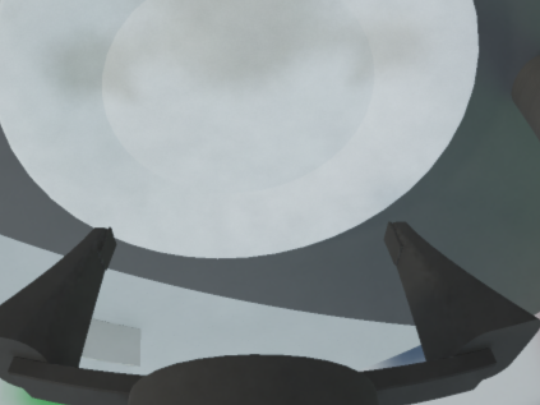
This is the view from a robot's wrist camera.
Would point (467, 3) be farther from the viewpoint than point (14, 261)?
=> No
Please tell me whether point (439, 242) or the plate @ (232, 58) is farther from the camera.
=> point (439, 242)
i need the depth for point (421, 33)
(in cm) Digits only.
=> 16.0
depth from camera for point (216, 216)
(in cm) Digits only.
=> 25.8
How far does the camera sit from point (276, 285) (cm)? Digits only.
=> 38.4
